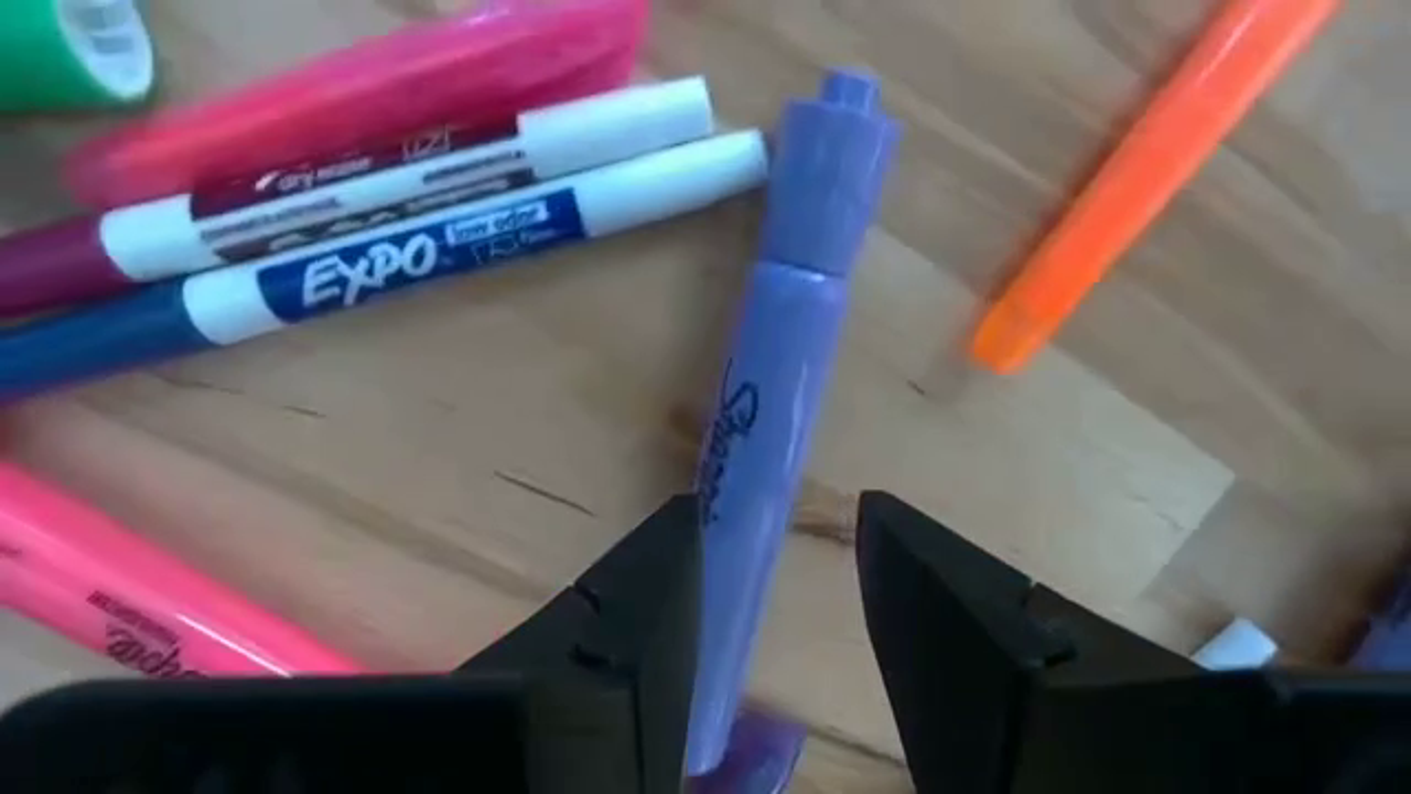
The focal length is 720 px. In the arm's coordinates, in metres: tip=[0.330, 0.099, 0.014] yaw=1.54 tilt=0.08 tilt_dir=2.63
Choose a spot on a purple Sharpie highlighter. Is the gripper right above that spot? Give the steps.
Purple Sharpie highlighter: at (774, 442)
Going straight down, the gripper lands at: (778, 493)
Gap right in the image: about -0.001 m
Gap up in the image: about 0.009 m
Image right, in the arm's axes = (cos(yaw), sin(yaw)) = (cos(1.54), sin(1.54)) = (0.031, 1.000)
Image up, in the arm's axes = (-sin(yaw), cos(yaw)) = (-1.000, 0.031)
Move = gap right * image right + gap up * image up = -0.001 * (0.031, 1.000) + 0.009 * (-1.000, 0.031) = (-0.009, -0.001) m
Target = tip + move = (0.330, 0.099) + (-0.009, -0.001) = (0.321, 0.098) m
Distance to move = sqrt((-0.009)^2 + (-0.001)^2) = 0.009 m
Lined up (within 0.02 m)? 0.009 < 0.02, so yes
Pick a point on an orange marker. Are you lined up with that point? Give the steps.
Orange marker: at (1158, 164)
Going straight down, the gripper lands at: (778, 493)
Gap right in the image: about 0.062 m
Gap up in the image: about 0.053 m
Image right, in the arm's axes = (cos(yaw), sin(yaw)) = (cos(1.54), sin(1.54)) = (0.031, 1.000)
Image up, in the arm's axes = (-sin(yaw), cos(yaw)) = (-1.000, 0.031)
Move = gap right * image right + gap up * image up = 0.062 * (0.031, 1.000) + 0.053 * (-1.000, 0.031) = (-0.051, 0.064) m
Target = tip + move = (0.330, 0.099) + (-0.051, 0.064) = (0.279, 0.163) m
Distance to move = sqrt((-0.051)^2 + 0.064^2) = 0.082 m
Lined up (within 0.02 m)? 0.082 >= 0.02, so no
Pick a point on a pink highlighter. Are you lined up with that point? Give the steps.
Pink highlighter: at (353, 100)
Going straight down, the gripper lands at: (778, 493)
Gap right in the image: about -0.063 m
Gap up in the image: about 0.061 m
Image right, in the arm's axes = (cos(yaw), sin(yaw)) = (cos(1.54), sin(1.54)) = (0.031, 1.000)
Image up, in the arm's axes = (-sin(yaw), cos(yaw)) = (-1.000, 0.031)
Move = gap right * image right + gap up * image up = -0.063 * (0.031, 1.000) + 0.061 * (-1.000, 0.031) = (-0.063, -0.061) m
Target = tip + move = (0.330, 0.099) + (-0.063, -0.061) = (0.267, 0.038) m
Distance to move = sqrt((-0.063)^2 + (-0.061)^2) = 0.088 m
Lined up (within 0.02 m)? 0.088 >= 0.02, so no
